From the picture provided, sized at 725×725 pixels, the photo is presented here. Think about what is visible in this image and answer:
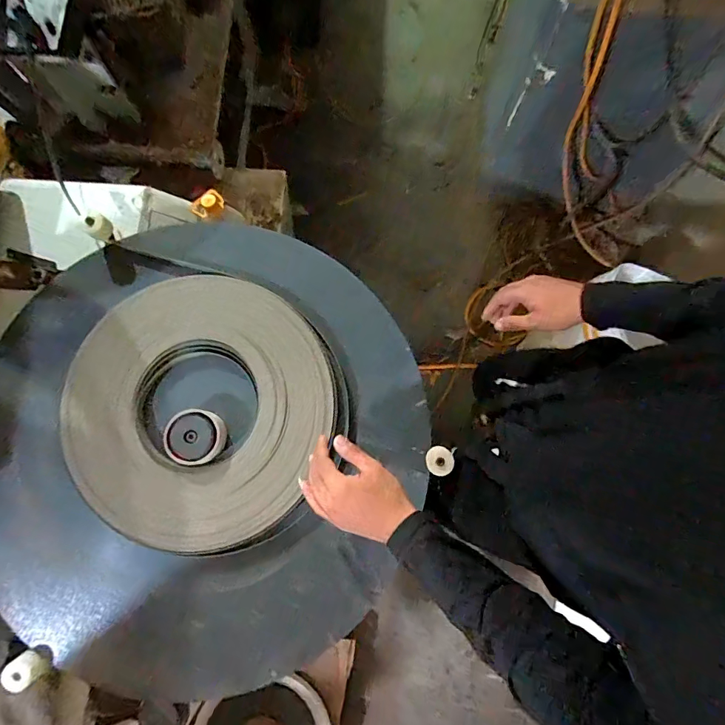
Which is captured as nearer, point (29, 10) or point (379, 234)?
point (29, 10)

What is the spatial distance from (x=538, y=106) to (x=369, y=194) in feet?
2.668

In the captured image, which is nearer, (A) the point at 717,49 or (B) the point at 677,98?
(A) the point at 717,49

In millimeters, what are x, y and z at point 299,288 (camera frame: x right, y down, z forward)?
(-105, -125, 712)

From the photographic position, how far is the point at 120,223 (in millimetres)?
791

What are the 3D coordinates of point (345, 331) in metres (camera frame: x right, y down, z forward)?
(-0.029, -0.053, 0.709)

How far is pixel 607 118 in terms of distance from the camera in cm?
118.3

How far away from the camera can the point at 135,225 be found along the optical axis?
0.789 m

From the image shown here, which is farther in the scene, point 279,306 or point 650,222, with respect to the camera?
point 650,222

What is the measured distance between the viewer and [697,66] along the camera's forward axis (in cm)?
100.6

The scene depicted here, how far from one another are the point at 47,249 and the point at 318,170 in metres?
1.402

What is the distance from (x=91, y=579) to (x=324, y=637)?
34.8 cm

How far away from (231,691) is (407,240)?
5.231 feet

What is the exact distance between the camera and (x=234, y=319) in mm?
694

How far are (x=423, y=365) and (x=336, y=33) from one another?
1252 millimetres

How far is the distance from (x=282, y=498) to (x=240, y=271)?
37.8 cm

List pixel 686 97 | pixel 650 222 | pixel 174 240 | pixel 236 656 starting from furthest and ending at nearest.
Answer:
pixel 650 222 > pixel 686 97 > pixel 174 240 > pixel 236 656

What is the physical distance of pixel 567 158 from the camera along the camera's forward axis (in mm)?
1317

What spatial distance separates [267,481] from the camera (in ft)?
2.115

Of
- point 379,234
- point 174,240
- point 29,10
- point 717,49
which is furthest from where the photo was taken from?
point 379,234

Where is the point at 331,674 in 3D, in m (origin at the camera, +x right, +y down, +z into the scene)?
(-0.099, 0.981, 1.330)

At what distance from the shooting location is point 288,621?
2.016 ft

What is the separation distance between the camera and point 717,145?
1158 mm
